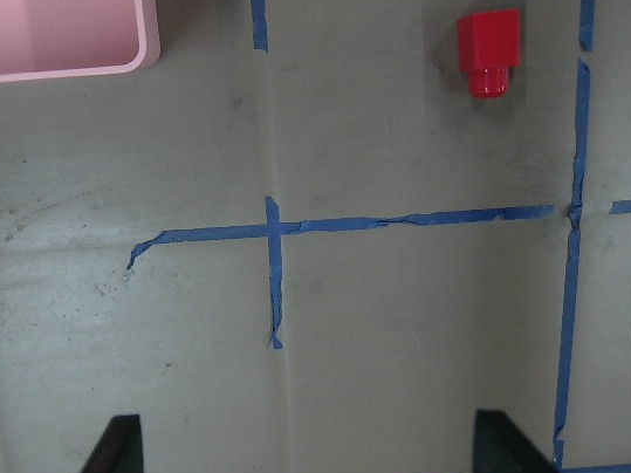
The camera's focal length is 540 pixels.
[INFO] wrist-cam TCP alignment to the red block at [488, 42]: right: 5.5 inches, up: 6.3 inches
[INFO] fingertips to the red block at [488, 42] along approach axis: 8.9 inches
